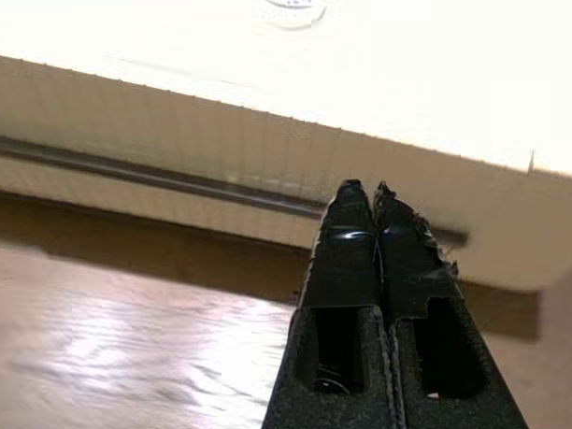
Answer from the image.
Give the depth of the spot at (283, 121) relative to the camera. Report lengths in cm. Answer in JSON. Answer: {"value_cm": 53.2}
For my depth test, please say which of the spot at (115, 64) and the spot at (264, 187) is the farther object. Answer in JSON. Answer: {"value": "spot at (264, 187)"}
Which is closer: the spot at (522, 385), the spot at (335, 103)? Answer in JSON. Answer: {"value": "spot at (335, 103)"}
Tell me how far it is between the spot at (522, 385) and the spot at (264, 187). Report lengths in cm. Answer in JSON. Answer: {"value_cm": 48.7}
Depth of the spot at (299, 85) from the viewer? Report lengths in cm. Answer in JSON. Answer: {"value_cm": 52.2}
